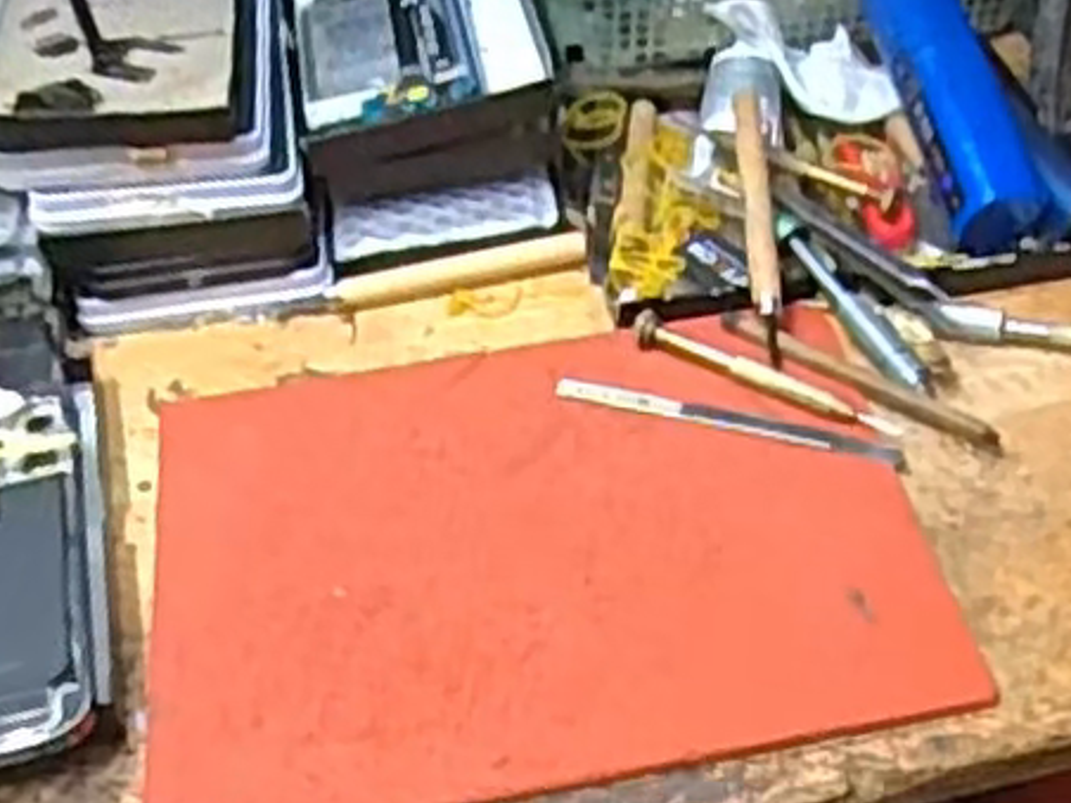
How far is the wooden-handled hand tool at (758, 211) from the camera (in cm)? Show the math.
Opposite edges: (744, 87), (774, 366)
Physical span parallel to the image plane ≈ 10.9 cm
Span in pixels = √((774 − 744)² + (366 − 87)²) = 281 px
Focal length ≈ 1520 px
Distance from the camera = focal length × physical span ÷ span in pixels = 1520 × 10.9 ÷ 281 = 59.0 cm
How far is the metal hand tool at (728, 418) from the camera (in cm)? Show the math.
Opposite edges: (555, 385), (903, 457)
Physical span parallel to the image plane ≈ 12.8 cm
Span in pixels = √((903 − 555)² + (457 − 385)²) = 355 px
Distance from the camera = focal length × physical span ÷ span in pixels = 1520 × 12.8 ÷ 355 = 54.8 cm
